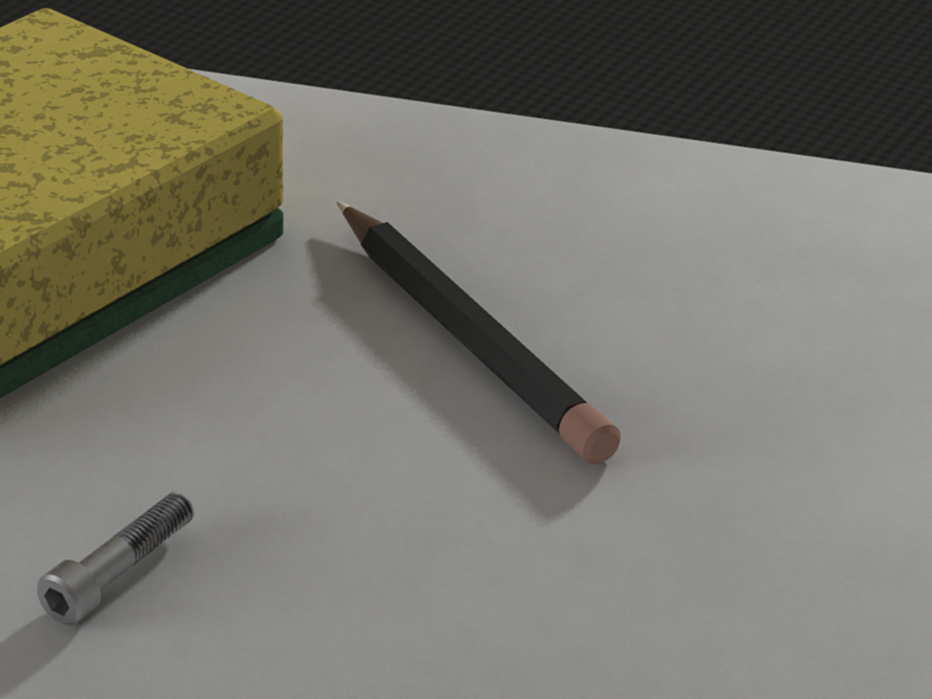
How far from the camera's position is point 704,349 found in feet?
1.746

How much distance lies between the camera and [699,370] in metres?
0.526

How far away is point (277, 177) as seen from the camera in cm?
55.1

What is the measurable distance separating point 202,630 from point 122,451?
0.052 metres

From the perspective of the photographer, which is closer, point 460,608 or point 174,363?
point 460,608

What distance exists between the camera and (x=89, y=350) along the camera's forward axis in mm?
526

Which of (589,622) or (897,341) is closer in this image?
(589,622)

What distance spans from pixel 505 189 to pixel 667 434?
0.294 feet

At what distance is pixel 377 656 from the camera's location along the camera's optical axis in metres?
0.455

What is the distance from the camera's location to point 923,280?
555mm

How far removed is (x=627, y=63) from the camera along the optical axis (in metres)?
2.572

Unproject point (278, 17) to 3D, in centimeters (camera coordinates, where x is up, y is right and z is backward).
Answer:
(30.5, -17.3, -262.7)

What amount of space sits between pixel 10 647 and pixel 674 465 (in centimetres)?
12.2

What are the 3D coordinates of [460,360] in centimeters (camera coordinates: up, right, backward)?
(-0.2, -0.1, -52.7)

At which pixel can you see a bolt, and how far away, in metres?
(109,561), 0.462 metres

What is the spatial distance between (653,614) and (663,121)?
6.683ft

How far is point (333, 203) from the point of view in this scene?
22.55 inches
